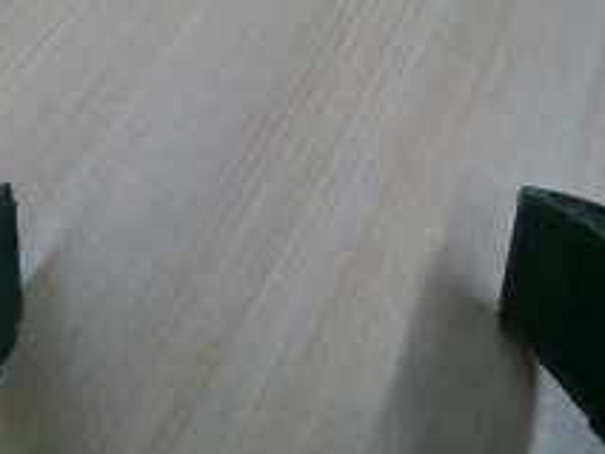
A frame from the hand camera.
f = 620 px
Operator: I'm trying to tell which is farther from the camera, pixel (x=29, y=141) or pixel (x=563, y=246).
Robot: pixel (x=29, y=141)
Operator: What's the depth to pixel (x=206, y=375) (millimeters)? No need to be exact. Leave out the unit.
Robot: 99
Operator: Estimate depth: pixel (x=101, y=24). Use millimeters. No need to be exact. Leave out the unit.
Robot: 124
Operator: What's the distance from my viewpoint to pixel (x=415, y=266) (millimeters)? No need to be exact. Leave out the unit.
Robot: 112
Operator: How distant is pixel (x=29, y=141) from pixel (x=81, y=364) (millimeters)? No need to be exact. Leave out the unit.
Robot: 44
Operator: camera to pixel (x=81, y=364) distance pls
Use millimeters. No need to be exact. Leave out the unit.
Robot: 96
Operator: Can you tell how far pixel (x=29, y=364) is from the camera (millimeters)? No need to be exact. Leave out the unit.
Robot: 95
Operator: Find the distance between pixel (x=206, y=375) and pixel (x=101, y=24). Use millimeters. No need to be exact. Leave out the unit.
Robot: 76
